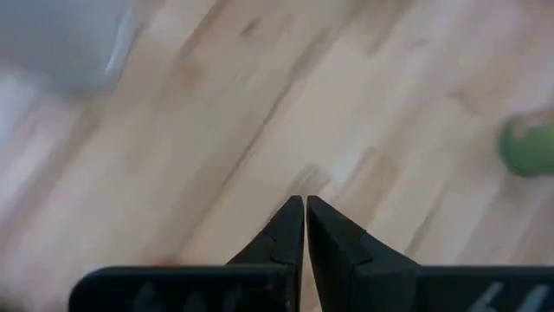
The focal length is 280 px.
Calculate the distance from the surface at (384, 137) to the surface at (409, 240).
4in
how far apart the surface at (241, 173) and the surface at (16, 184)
9in
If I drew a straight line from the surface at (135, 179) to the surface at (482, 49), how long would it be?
16in
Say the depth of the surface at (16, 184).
11in
